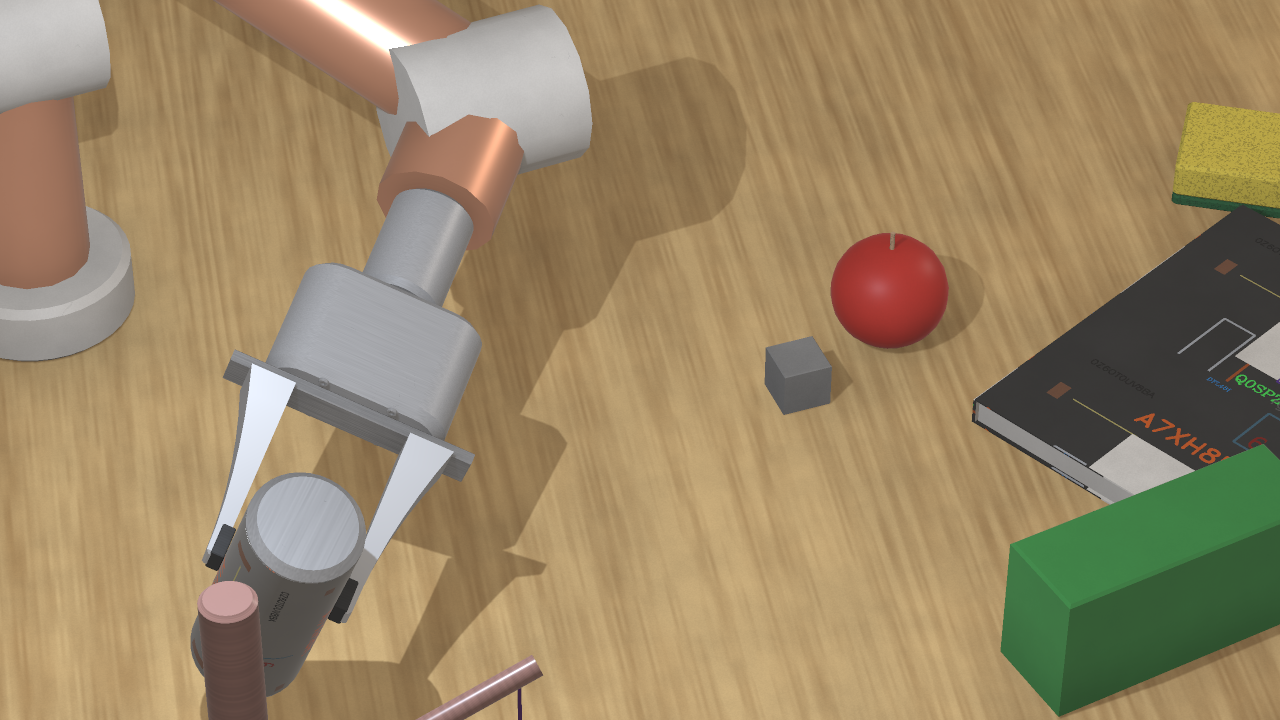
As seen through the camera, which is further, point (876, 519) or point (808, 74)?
point (808, 74)

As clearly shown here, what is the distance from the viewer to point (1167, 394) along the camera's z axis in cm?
197.7

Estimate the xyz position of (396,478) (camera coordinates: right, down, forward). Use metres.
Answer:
(-0.111, 0.054, 1.756)

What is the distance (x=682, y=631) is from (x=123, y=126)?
50.9 centimetres

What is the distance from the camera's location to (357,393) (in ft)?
5.790

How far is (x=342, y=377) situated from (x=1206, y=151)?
0.580m

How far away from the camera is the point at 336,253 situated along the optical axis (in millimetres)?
2087

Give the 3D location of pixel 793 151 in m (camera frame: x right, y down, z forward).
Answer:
(0.086, -0.116, 2.158)

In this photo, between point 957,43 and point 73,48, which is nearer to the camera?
point 73,48

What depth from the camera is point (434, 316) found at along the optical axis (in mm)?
1792

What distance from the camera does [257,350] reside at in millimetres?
2025

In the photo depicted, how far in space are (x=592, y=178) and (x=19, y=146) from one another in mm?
344

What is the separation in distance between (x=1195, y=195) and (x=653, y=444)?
0.356m

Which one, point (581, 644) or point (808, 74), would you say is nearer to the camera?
point (581, 644)

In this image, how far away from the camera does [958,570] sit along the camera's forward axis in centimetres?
190.1

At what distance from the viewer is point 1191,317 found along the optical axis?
202.4 centimetres

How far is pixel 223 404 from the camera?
6.537ft
